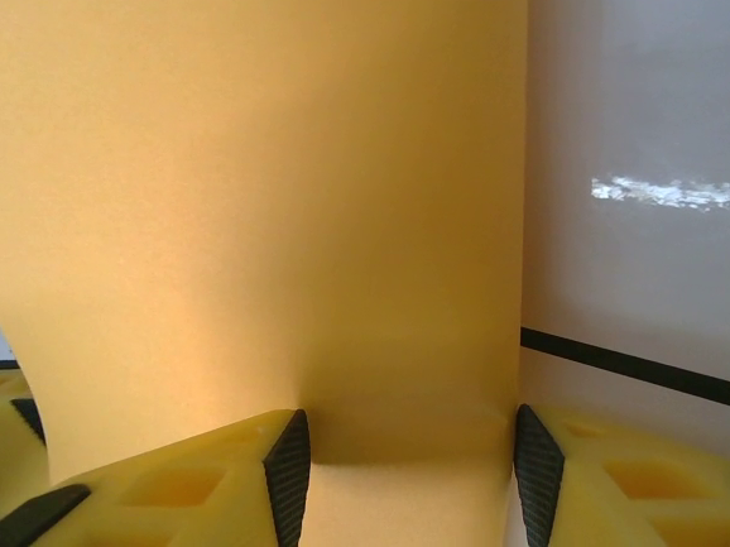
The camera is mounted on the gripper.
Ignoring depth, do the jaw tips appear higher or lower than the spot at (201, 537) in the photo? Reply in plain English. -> The jaw tips are higher in the photo.
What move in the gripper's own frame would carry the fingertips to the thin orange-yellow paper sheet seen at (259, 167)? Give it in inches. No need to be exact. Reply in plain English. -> Travel 1 in left, 2 in up and 1 in forward.
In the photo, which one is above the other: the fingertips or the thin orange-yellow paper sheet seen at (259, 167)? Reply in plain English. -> The thin orange-yellow paper sheet seen at (259, 167) appears above the fingertips in the photo.
